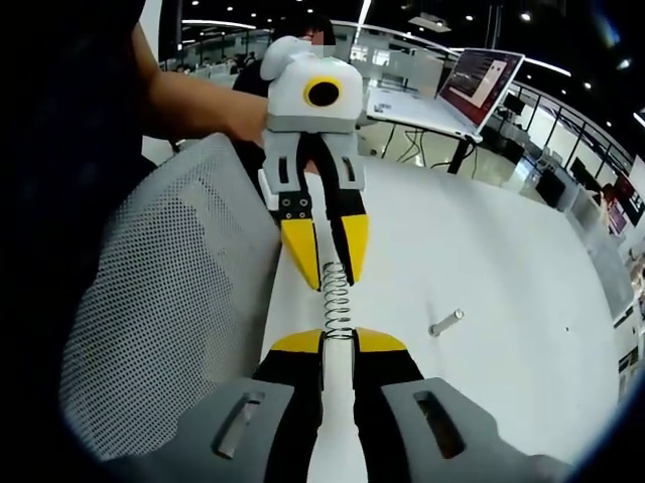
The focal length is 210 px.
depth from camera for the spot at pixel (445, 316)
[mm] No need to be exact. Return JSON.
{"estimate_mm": 240}
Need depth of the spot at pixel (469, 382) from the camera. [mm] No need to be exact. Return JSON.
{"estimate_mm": 175}
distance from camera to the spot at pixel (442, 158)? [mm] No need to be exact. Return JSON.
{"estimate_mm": 2569}
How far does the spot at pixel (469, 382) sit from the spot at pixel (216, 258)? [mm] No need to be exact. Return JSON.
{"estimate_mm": 330}
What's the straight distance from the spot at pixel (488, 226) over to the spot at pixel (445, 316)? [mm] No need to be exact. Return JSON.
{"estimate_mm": 271}
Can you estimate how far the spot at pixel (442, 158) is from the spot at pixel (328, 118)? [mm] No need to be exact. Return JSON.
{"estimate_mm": 3042}
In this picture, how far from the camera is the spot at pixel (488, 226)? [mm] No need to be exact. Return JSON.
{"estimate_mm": 381}
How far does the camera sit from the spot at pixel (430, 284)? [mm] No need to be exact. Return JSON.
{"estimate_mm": 273}
